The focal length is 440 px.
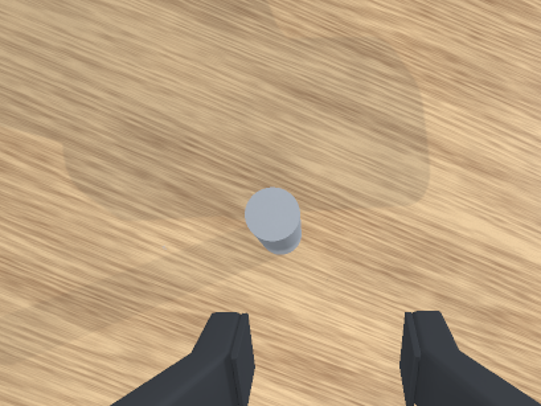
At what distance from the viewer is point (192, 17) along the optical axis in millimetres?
242

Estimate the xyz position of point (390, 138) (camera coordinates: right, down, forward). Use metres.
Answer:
(0.062, -0.033, 0.221)

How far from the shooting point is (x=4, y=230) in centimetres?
22.7

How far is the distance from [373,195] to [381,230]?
0.060 feet

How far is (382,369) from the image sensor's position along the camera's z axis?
19.9cm

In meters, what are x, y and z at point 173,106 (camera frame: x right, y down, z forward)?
(-0.045, -0.047, 0.233)

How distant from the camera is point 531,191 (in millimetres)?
210

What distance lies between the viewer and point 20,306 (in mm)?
219

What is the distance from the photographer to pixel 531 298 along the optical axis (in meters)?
0.199

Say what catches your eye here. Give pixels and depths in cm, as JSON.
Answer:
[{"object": "cylinder", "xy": [274, 220], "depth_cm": 16.1}]

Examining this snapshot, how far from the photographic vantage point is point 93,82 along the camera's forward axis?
0.239m

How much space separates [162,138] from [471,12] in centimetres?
17.6

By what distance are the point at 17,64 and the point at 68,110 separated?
3.4 centimetres

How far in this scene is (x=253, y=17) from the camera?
24.0 cm

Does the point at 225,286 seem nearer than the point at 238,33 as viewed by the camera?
Yes

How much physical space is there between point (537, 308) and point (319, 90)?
0.155 metres
